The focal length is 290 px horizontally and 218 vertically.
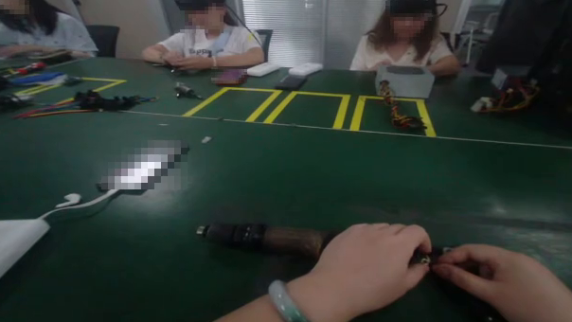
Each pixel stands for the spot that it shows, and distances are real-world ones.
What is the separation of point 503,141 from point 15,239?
823 millimetres

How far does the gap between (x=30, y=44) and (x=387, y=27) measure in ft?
6.03

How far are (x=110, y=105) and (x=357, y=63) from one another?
994 mm

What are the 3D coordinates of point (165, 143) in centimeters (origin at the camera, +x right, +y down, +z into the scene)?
(-23.0, -4.9, 58.3)

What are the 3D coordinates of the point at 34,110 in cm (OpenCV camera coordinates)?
(-66.4, -18.3, 81.0)

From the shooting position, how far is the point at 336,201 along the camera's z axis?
1.516 feet

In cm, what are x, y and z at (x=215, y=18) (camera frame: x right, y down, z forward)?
(-32.4, -86.8, 126.7)

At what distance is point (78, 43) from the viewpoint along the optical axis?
1.62 metres

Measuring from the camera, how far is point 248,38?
1.29m

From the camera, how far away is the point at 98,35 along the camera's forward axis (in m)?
1.69

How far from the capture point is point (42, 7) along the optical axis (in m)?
1.50

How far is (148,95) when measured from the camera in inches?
34.43

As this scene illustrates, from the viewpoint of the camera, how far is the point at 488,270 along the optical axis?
0.33 metres

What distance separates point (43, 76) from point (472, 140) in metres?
1.41

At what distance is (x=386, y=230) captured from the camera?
32.3 centimetres

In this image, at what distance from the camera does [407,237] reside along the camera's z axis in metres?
0.31

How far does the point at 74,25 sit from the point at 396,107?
1836mm

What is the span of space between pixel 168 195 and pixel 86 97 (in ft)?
2.05
